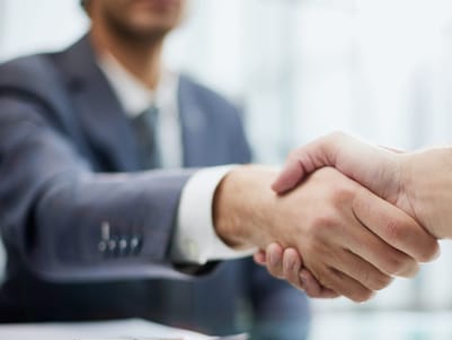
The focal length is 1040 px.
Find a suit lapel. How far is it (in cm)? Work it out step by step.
Pixel: (99, 110)
Edge pixels: (73, 45), (124, 171)
Apparent size = sqrt((124 - 73)^2 + (171 - 45)^2) = 136 px
Physical size ≈ 20.6 cm
Distance from the camera = focal length * physical size / apparent size = 1040 * 20.6 / 136 = 157.5 cm
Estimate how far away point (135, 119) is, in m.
1.649
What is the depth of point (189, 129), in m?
1.709
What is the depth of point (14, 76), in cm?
152.8
